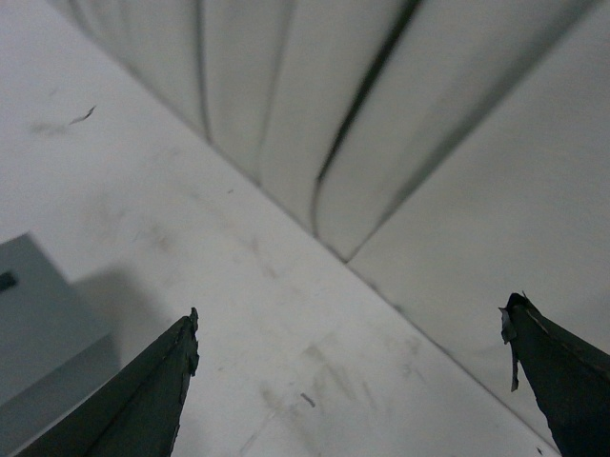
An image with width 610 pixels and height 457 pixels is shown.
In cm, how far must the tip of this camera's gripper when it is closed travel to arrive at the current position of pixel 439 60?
16.5

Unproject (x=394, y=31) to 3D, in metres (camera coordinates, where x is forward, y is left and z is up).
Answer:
(0.215, -0.051, 0.115)

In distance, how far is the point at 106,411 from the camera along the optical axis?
0.221 ft

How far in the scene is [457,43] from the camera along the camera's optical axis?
0.191 metres

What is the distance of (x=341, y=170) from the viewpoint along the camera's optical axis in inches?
12.00

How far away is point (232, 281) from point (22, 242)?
16.9 cm

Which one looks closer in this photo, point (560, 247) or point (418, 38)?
point (418, 38)

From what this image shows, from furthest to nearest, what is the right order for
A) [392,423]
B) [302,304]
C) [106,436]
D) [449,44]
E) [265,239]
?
[265,239] > [302,304] > [392,423] > [449,44] > [106,436]

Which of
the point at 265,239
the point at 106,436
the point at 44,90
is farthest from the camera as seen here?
the point at 44,90

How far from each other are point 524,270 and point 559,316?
41 mm

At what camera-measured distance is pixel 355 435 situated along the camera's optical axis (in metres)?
0.313

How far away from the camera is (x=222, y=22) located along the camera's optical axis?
30.1 centimetres

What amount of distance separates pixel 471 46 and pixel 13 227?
0.373m

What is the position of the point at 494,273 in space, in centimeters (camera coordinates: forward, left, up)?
(26.9, -13.4, -2.9)

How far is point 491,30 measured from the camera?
0.180 metres

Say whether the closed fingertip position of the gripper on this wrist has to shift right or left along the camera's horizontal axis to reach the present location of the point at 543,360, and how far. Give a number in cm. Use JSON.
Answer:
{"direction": "right", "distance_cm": 4.7}

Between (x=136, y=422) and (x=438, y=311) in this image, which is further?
(x=438, y=311)

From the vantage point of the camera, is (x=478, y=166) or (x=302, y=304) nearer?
(x=478, y=166)

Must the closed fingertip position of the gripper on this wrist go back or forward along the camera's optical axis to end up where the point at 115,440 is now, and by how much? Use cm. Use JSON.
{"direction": "back", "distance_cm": 3.5}

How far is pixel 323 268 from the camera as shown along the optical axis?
1.320 ft

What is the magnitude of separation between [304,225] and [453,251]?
0.560 feet

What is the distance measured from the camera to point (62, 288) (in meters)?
0.229

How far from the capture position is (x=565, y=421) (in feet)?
0.267

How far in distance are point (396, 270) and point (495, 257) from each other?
3.98 inches

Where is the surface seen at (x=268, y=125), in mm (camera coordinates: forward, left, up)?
(333, 33, 95)

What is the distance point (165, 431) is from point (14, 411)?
7.38 inches

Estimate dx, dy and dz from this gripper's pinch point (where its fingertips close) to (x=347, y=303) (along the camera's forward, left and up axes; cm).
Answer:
(28.6, -3.5, -4.9)
